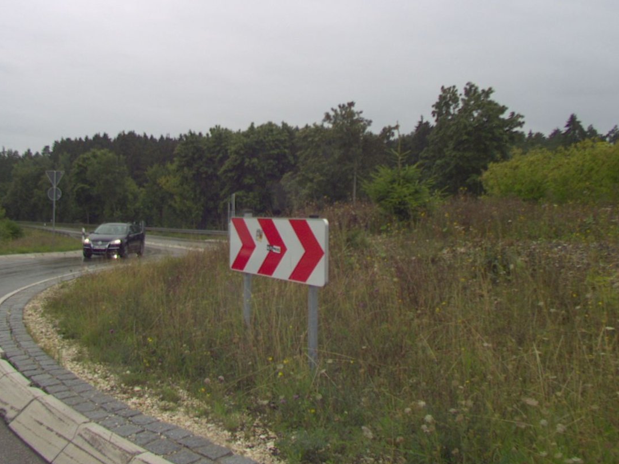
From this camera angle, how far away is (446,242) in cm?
740

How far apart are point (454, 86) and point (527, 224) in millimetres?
38060

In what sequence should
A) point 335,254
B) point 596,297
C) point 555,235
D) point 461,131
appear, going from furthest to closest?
point 461,131 > point 555,235 > point 596,297 > point 335,254

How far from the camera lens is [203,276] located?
9.27m

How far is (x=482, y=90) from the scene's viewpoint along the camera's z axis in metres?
42.5

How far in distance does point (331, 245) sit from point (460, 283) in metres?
2.37

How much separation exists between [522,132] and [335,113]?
15.3 meters

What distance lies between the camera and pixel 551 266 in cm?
618

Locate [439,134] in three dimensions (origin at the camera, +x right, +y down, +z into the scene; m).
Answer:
(10.35, -7.68, 47.32)

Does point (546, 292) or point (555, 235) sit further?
point (555, 235)

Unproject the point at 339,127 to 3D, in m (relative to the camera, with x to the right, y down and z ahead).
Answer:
(2.56, -9.05, 50.95)

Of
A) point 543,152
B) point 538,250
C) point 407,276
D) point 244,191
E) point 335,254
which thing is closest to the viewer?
point 335,254

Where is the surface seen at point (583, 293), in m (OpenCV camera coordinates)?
(2.45, 0.53, 5.57)

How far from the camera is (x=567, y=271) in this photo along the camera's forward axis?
6176mm

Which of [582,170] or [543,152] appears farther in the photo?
[543,152]

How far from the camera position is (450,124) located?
1720 inches

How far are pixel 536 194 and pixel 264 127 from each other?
4994 centimetres

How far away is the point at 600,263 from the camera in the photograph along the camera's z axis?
21.2 feet

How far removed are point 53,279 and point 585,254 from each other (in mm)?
9838

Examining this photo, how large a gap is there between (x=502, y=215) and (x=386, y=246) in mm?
4281

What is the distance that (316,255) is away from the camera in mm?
4487

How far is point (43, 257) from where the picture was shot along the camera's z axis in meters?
22.4
